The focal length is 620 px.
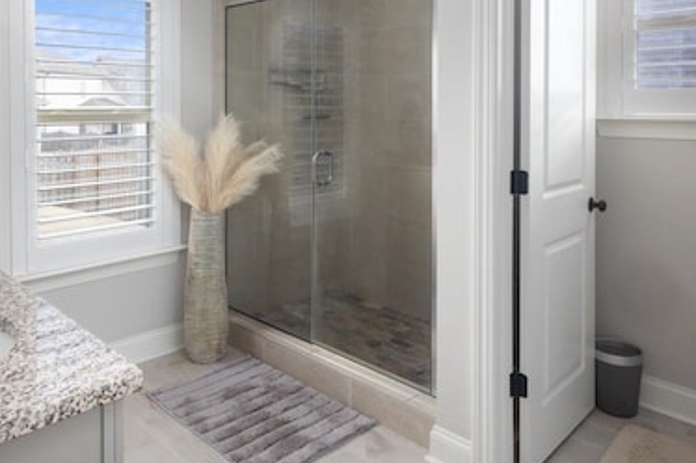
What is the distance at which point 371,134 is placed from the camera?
3045mm

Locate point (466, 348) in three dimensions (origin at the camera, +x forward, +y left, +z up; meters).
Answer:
(2.30, -0.42, -0.42)

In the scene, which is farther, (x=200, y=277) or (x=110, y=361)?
(x=200, y=277)

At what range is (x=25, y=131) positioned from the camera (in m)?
2.65

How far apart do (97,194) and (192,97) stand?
735 mm

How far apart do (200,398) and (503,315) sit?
144 cm

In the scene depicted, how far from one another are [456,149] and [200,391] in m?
1.65

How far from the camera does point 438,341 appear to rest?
241 cm

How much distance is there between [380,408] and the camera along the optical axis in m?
2.68

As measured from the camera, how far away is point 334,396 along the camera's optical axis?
2.86 metres

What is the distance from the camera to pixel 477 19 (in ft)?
6.80

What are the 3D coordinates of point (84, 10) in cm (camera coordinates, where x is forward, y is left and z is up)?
(276, 125, 105)

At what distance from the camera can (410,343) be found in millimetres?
2868

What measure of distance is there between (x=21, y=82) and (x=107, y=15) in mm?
539

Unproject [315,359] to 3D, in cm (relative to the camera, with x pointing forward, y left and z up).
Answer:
(296, 16, -60)

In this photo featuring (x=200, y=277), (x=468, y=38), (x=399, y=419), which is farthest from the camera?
(x=200, y=277)

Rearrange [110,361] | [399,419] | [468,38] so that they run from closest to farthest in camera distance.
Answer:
[110,361], [468,38], [399,419]

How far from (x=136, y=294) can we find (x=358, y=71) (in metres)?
1.63

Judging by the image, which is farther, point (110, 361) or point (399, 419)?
point (399, 419)

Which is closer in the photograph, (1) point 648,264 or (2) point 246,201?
(1) point 648,264

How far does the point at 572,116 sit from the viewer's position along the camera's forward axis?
249cm

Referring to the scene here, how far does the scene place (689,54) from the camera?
269cm

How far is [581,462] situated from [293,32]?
2325 mm
